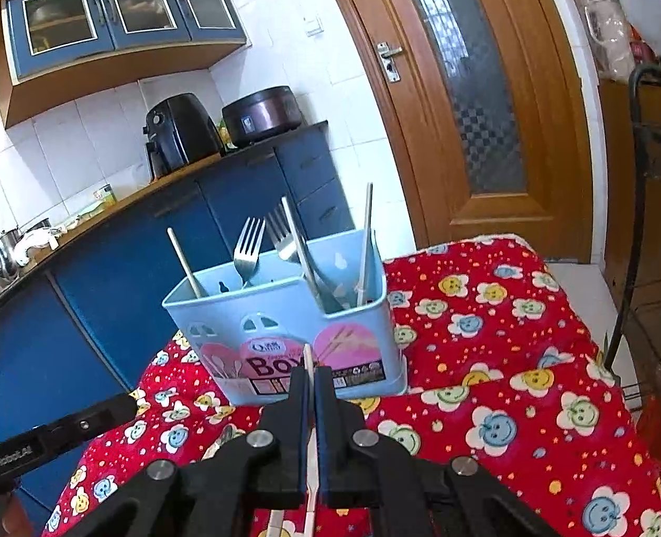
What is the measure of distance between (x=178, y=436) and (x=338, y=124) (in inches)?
54.44

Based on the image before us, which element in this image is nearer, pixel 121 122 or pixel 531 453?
pixel 531 453

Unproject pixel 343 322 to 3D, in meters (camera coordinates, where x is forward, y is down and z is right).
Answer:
(0.233, 0.039, 0.010)

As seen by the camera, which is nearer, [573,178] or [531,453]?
[531,453]

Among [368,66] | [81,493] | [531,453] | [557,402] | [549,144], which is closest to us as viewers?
[531,453]

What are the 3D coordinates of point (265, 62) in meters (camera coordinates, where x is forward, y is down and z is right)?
(1.300, -1.006, -0.292)

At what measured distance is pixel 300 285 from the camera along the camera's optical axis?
0.220 m

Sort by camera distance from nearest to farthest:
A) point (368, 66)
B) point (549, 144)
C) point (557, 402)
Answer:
point (557, 402), point (549, 144), point (368, 66)

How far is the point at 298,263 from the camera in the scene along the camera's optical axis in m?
0.280

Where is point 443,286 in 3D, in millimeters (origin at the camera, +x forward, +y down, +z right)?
(382, 20, 141)

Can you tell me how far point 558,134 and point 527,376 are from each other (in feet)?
3.997

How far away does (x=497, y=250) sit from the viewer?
15.94 inches

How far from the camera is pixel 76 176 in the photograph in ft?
2.869

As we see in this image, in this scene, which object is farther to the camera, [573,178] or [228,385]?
[573,178]

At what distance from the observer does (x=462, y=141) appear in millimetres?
1174

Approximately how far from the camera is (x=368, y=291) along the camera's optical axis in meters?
0.272

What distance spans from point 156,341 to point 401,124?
47.39 inches

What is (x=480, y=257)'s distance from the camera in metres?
0.405

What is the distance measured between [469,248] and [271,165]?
834 mm

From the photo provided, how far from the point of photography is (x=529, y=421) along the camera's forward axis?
7.29 inches

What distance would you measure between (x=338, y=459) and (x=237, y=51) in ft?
5.745

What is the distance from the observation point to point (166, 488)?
0.053 m

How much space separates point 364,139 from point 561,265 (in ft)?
3.470
